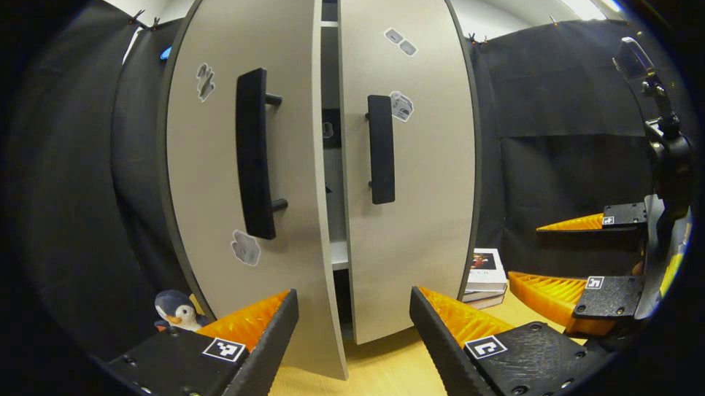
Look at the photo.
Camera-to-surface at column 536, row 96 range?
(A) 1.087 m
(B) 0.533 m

(B) 0.533 m

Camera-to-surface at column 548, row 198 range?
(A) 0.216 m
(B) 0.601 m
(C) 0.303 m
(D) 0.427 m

(B) 0.601 m

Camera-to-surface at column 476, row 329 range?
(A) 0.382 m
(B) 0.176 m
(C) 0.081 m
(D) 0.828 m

(C) 0.081 m

